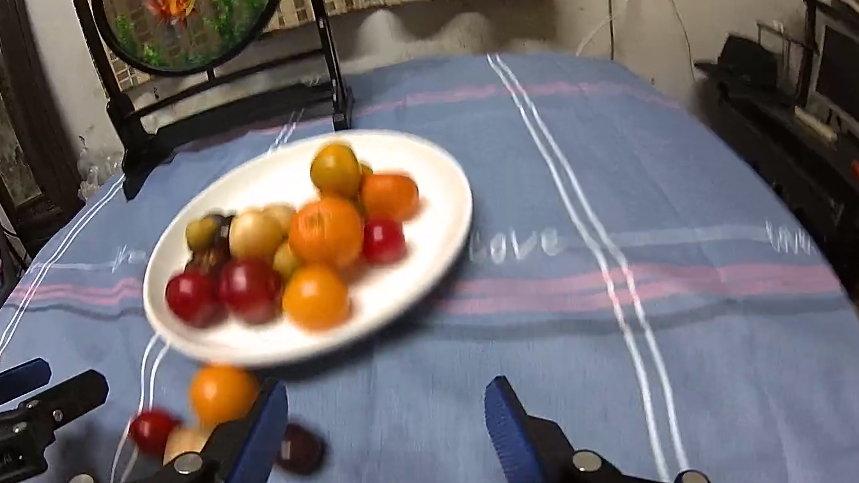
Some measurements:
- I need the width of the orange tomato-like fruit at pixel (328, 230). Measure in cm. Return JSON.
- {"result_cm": 4.4}
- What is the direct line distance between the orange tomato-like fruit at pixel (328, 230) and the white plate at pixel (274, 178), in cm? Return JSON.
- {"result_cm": 17.3}
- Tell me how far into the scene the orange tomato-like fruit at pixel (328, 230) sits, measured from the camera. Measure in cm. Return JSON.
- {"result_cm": 22.3}
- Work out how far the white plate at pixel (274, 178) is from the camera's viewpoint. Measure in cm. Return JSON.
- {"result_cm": 36.1}
